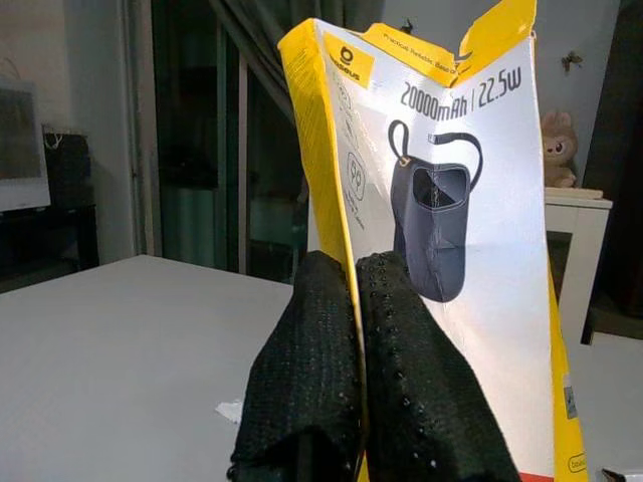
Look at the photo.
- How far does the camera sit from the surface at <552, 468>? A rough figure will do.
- 12 centimetres.
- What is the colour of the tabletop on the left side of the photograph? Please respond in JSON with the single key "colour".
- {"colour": "white"}
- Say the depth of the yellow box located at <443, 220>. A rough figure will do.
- 15 centimetres.
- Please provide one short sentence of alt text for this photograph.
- A black gripper holds a worn power bank box above a white table in a dim room.
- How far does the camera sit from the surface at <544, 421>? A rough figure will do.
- 12 centimetres.
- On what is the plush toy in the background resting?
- On a white piece of furniture
